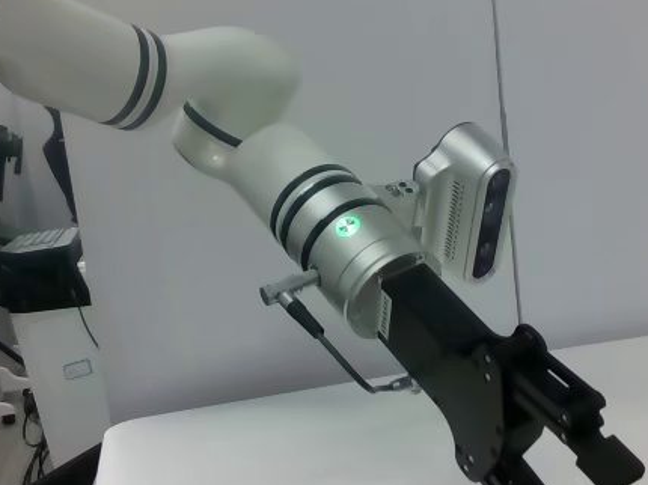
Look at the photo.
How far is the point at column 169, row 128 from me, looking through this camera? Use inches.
approximately 31.7 inches
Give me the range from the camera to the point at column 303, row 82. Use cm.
approximately 81.6 centimeters
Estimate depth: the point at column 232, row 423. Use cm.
approximately 75.3 centimeters
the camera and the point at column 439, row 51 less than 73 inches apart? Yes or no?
yes
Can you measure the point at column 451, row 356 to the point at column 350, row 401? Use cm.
approximately 34.8 centimeters
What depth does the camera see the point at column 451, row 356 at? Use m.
approximately 0.440 meters
